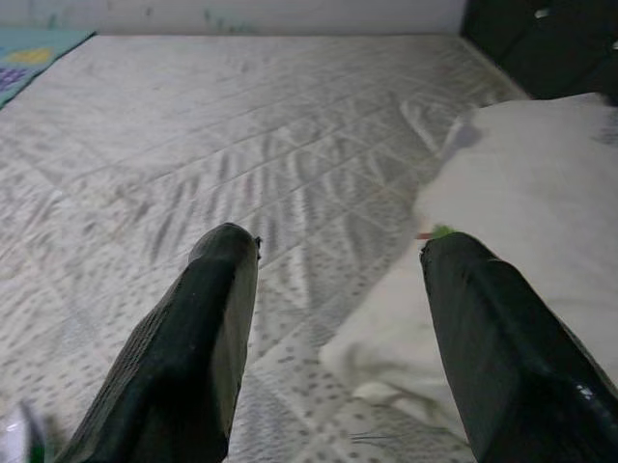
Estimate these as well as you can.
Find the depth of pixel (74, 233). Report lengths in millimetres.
Roughly 570 millimetres from the viewpoint.
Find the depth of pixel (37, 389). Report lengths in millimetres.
Roughly 399 millimetres from the viewpoint.
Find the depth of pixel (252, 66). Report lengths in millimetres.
Roughly 1069 millimetres from the viewpoint.
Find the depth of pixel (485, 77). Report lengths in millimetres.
Roughly 1032 millimetres from the viewpoint.
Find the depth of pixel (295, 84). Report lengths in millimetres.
Roughly 978 millimetres from the viewpoint.
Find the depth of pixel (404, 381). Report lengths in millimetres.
Roughly 335 millimetres from the viewpoint.
